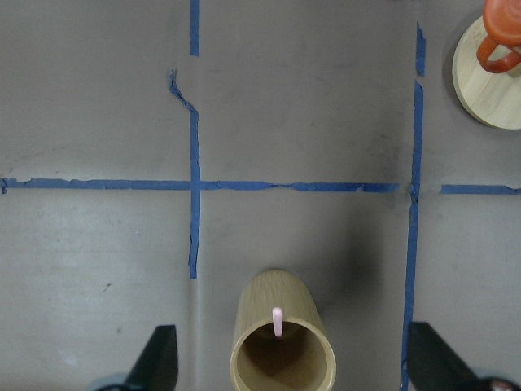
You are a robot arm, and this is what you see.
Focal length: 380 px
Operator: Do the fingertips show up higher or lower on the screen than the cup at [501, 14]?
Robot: Lower.
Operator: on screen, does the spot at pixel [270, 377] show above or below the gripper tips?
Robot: Below.
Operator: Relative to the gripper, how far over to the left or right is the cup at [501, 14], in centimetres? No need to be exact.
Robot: Right by 15 cm.
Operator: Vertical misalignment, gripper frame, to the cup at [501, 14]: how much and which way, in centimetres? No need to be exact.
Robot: Up by 17 cm.
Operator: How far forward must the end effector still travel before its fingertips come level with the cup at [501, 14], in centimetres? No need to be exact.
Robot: About 12 cm.
